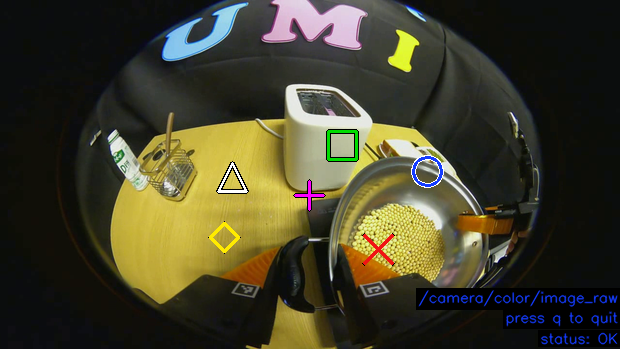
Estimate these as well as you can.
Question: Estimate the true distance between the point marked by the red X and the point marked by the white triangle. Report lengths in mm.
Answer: About 316 millimeters

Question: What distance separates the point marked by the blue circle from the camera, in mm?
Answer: About 196 millimeters

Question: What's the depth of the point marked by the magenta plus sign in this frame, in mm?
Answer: About 307 millimeters

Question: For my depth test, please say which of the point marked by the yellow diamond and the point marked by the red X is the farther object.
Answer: The point marked by the yellow diamond

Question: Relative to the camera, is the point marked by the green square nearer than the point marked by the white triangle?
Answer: Yes

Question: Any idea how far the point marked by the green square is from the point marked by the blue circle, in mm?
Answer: About 144 millimeters

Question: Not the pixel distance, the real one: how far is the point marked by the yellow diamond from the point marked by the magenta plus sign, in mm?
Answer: About 186 millimeters

